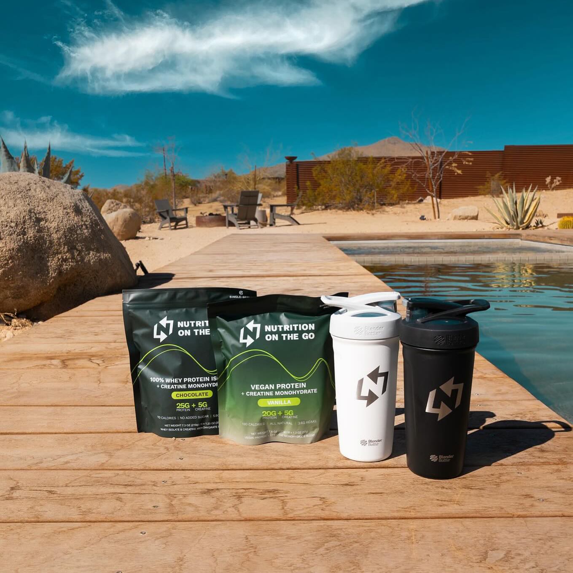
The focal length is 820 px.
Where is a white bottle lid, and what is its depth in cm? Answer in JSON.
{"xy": [363, 317], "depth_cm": 107.1}
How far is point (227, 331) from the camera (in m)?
1.14
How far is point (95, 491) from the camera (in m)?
1.04
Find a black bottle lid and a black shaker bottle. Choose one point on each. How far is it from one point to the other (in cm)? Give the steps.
Black bottle lid: at (440, 323), depth ≈ 103.0 cm
Black shaker bottle: at (437, 383), depth ≈ 102.8 cm
Difference in the image plane ≈ 7.5 cm
Depth difference = 103.0 − 102.8 = 0.2 cm
Distance = √(difference in the image plane² + depth difference²) = √(7.5² + 0.2²) = 7.5 cm
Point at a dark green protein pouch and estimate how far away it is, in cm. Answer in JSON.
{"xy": [273, 368], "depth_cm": 113.8}
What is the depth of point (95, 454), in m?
1.14
